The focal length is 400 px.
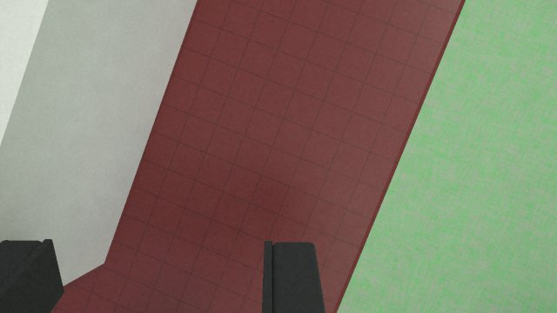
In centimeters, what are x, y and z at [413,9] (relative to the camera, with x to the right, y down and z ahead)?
(5.6, -6.1, 16.7)

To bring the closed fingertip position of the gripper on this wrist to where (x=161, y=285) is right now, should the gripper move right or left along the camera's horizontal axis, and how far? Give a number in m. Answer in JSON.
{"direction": "left", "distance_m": 0.020}

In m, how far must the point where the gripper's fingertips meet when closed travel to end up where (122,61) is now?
0.069

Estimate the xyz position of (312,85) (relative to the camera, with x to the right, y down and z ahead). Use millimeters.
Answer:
(15, -30, 171)

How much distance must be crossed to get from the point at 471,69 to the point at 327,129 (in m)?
0.692

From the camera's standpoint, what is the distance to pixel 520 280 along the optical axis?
75.8 cm

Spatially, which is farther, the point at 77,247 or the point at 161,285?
the point at 161,285

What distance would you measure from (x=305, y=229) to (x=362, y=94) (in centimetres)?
6.2

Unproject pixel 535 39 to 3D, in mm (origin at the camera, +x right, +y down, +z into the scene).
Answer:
(474, -216, 744)

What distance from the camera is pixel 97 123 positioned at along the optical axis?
13.3 centimetres

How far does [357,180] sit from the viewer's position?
171 mm

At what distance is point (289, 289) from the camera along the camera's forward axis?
0.090 meters

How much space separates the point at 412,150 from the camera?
769 millimetres

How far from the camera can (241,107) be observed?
0.572 feet

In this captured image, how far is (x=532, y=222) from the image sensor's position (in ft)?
2.471

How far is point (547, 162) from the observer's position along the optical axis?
2.453 ft

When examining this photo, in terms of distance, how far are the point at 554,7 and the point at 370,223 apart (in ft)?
2.609

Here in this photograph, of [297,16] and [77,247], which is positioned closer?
[77,247]

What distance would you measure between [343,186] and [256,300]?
62 mm

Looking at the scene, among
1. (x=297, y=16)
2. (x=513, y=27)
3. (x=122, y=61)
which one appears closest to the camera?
(x=122, y=61)

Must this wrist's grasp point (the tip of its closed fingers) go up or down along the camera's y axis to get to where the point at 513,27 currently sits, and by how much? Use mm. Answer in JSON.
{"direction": "up", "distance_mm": 269}

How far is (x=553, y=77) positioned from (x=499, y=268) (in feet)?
1.205

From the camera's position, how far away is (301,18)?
0.561ft

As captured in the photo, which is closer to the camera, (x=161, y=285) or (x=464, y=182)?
(x=161, y=285)

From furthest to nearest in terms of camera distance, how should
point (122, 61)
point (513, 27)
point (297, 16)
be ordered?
point (513, 27) → point (297, 16) → point (122, 61)

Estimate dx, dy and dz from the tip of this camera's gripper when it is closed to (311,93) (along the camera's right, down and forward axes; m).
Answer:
(0.046, -0.057, 0.061)

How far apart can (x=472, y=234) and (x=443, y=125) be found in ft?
0.698
